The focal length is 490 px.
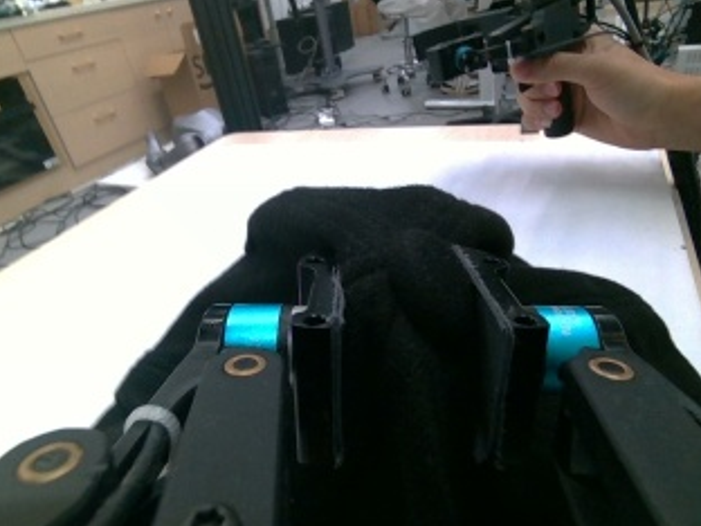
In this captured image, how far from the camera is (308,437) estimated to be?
8.2 centimetres

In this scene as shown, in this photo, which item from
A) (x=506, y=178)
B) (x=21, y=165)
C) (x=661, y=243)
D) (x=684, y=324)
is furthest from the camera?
(x=21, y=165)

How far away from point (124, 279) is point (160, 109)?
291.1cm

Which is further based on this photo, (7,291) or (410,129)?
(410,129)

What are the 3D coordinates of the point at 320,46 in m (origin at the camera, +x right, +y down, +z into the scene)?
(-0.224, -1.597, 3.571)

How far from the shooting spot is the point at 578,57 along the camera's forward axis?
1.158 ft

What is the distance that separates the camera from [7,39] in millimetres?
2217

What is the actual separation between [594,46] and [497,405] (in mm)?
360

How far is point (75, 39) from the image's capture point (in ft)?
8.150

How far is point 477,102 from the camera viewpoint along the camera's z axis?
2560 millimetres

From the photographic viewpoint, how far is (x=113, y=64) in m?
2.678

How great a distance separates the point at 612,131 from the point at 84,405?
1.432ft

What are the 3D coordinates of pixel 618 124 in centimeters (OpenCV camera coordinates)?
(21.9, -11.3, 39.5)

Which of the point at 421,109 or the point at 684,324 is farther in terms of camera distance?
the point at 421,109

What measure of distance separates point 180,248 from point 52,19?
2646mm

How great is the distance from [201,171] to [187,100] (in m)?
2.397

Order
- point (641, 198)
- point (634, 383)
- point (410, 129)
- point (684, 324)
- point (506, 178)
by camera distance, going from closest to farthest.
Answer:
point (634, 383) → point (684, 324) → point (641, 198) → point (506, 178) → point (410, 129)

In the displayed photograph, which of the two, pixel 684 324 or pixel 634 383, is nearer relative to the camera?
pixel 634 383

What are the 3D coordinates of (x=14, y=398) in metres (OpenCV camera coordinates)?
(-0.200, 0.081, 0.286)

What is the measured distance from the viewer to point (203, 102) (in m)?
2.752

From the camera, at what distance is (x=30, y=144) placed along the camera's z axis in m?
2.405

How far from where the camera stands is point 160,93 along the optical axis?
295.2cm

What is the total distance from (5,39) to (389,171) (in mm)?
2527
